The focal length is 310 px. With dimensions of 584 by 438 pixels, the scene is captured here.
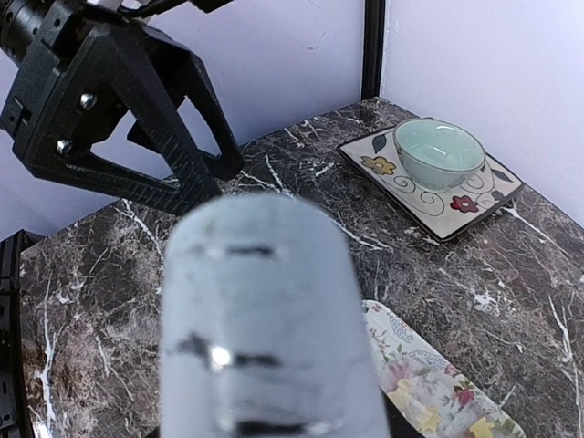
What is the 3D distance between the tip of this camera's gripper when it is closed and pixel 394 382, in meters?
0.18

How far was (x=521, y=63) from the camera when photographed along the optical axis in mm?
330

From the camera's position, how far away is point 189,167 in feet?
0.37

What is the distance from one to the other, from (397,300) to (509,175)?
0.28m

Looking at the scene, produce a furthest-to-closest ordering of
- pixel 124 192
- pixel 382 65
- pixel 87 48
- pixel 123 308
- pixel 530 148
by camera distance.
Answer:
pixel 382 65 → pixel 530 148 → pixel 123 308 → pixel 124 192 → pixel 87 48

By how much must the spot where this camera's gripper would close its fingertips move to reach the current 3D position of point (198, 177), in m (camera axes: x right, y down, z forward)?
(-0.033, -0.068, 0.021)

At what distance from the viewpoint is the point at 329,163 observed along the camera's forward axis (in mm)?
435

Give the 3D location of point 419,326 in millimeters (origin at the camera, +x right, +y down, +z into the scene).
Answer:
(126, 99, 261)

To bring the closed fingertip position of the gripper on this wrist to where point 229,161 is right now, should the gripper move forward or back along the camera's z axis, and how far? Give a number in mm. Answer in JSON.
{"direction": "forward", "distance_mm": 83}

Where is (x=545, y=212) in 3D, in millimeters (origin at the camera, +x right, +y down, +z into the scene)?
(378, -11, 343)

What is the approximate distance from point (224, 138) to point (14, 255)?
0.42 meters

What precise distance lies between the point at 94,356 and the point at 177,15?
428mm

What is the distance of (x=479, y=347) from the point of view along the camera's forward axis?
23.6 centimetres

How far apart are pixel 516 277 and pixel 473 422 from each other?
0.18m

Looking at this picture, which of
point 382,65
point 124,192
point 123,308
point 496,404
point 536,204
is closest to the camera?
point 124,192

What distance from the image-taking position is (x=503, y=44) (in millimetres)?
340

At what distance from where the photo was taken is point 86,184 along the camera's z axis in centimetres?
10.7

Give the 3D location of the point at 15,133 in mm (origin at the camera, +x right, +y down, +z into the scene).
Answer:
(-109, -35, 92)

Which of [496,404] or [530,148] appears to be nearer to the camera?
[496,404]

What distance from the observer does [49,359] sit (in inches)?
9.61

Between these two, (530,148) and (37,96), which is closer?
(37,96)

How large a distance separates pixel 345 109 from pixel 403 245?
12.75 inches

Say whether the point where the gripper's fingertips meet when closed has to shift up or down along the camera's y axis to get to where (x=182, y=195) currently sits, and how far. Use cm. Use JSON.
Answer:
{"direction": "up", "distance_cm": 6.1}

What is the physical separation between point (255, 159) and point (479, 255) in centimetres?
32.8

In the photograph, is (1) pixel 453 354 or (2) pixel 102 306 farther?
(2) pixel 102 306

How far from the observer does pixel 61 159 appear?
0.10 m

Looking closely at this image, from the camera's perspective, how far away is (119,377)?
238 millimetres
